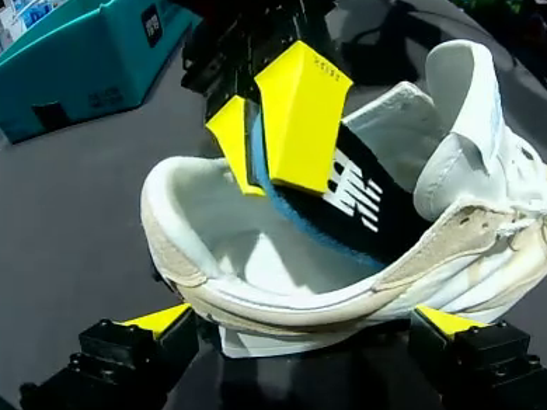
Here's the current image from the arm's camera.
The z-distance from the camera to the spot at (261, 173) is 89 mm.
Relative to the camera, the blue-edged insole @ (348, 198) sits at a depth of 103 mm.
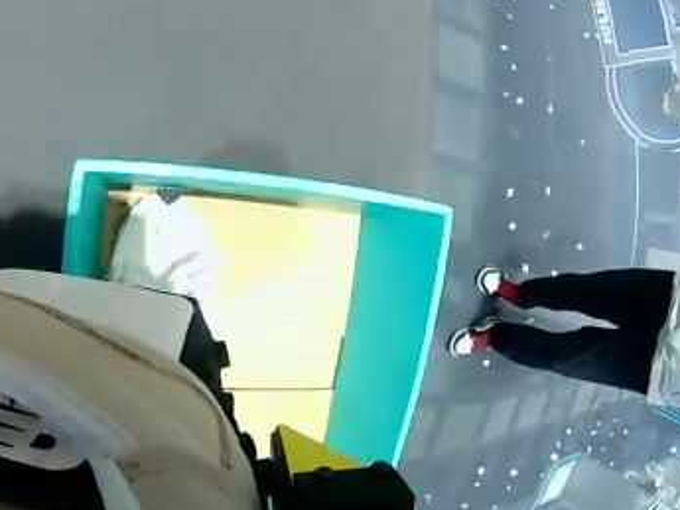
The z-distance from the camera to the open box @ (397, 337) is 392 mm.
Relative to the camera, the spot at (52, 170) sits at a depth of 328 mm.
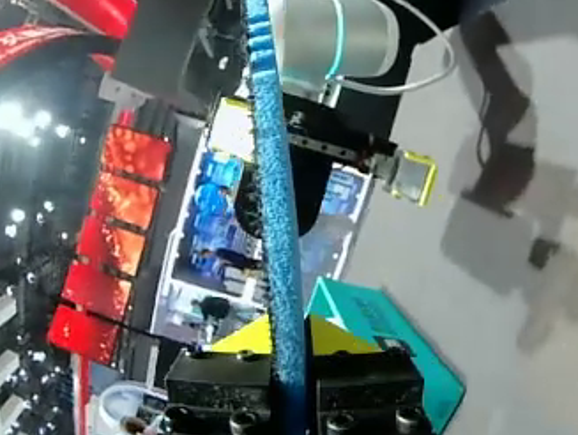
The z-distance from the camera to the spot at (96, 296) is 5950 mm.
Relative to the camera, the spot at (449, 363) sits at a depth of 465 mm.
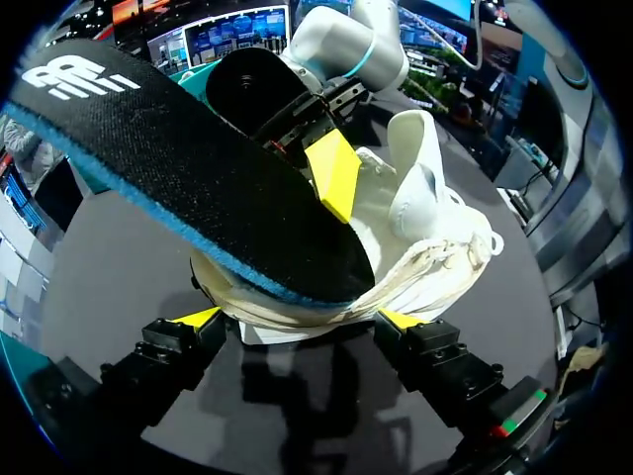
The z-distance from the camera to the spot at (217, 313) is 102 mm.
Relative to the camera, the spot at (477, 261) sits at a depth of 143 mm.
